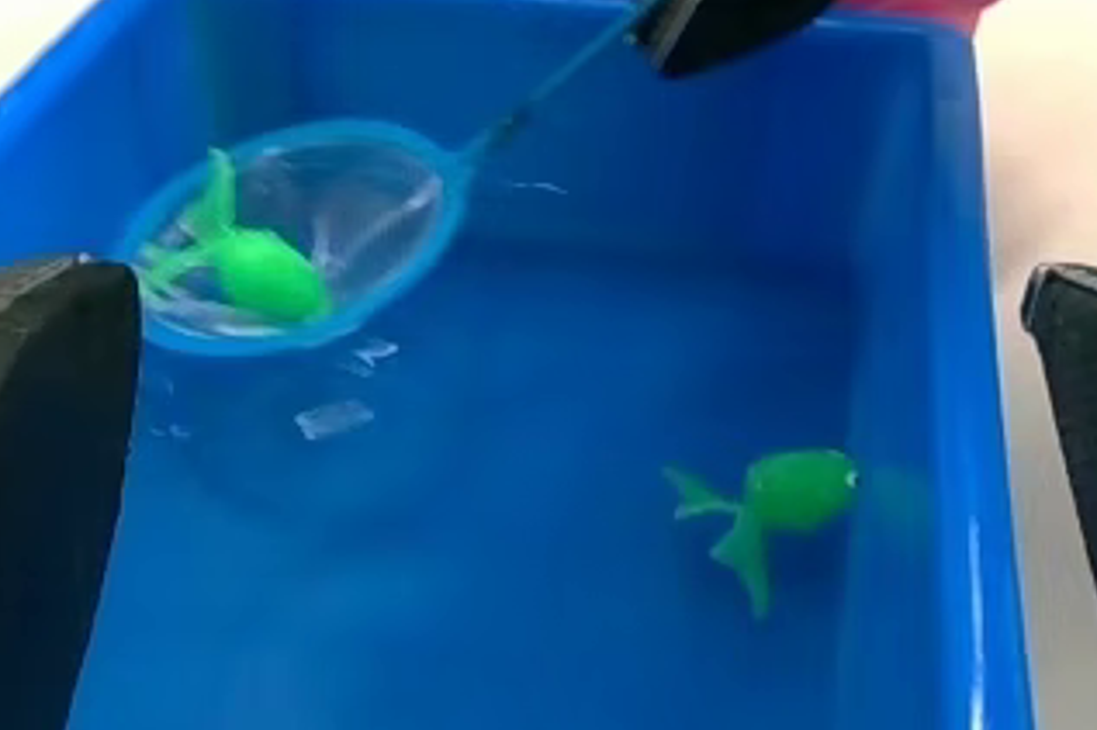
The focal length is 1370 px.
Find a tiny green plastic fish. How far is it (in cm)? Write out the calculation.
Location: (794, 489)
Opposite edges: (723, 537), (828, 451)
Size in the image = sqrt((828 - 723)^2 + (537 - 451)^2) = 136 px
Actual size ≈ 2.6 cm
Depth = focal length * actual size / size in the image = 1370 * 2.6 / 136 = 26.2 cm
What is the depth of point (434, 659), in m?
0.244
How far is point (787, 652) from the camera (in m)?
0.242
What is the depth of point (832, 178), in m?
0.295
